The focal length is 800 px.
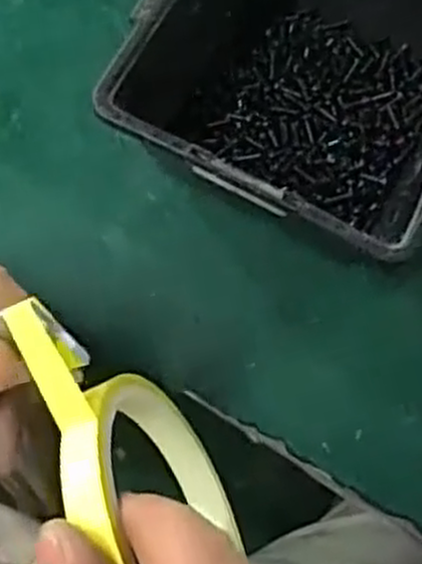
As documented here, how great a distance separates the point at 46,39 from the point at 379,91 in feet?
0.476

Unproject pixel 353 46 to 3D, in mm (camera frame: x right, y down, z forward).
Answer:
(59, -97, 328)

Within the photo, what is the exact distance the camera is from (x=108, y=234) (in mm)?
318

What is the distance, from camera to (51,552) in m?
0.195

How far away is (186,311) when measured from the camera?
0.313 m

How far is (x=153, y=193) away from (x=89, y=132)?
0.039 m

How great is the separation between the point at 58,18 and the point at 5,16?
2.4 cm

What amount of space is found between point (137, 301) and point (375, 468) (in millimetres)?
107

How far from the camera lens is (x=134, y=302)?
0.311 metres

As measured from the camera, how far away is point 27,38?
344 millimetres

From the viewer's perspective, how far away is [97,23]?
0.346 m

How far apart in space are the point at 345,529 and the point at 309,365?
0.214 m

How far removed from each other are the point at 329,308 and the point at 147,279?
0.235 ft

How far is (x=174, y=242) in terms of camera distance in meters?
0.320

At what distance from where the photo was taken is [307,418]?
0.989 ft

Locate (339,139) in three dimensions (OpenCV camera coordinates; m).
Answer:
(0.051, -0.057, 0.316)

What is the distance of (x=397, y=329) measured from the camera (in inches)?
12.23

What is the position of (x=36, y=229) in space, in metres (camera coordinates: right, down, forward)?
(-0.069, -0.021, 0.317)
